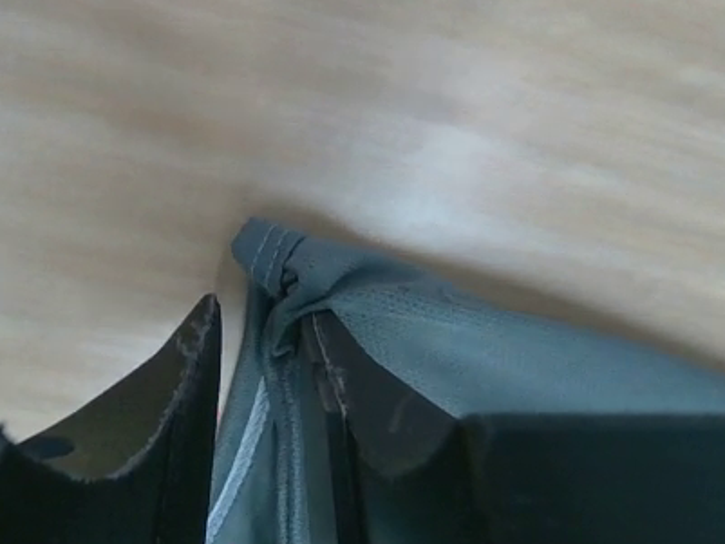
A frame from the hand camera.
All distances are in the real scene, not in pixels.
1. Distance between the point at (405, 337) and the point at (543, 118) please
The distance is about 2.2 in.
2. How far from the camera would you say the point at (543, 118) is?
6.0 in.
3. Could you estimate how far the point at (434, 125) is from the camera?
Around 5.8 in.
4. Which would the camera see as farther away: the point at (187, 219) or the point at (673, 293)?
The point at (673, 293) is further away.
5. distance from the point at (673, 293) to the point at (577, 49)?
Approximately 2.6 in.
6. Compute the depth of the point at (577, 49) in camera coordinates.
Approximately 5.8 in.
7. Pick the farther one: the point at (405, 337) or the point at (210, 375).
The point at (405, 337), by depth.
